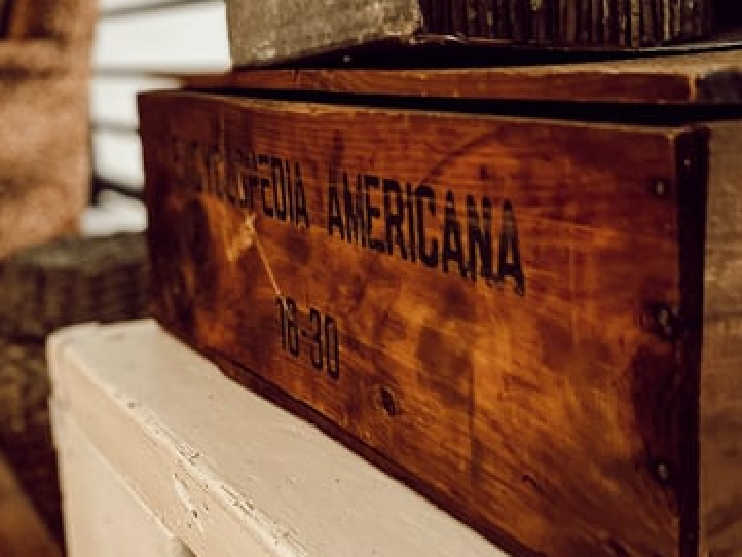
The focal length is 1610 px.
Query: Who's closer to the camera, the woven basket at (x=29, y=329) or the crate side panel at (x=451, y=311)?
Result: It looks like the crate side panel is nearer.
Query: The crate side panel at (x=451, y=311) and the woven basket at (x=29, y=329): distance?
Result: It comes to 0.853 metres.
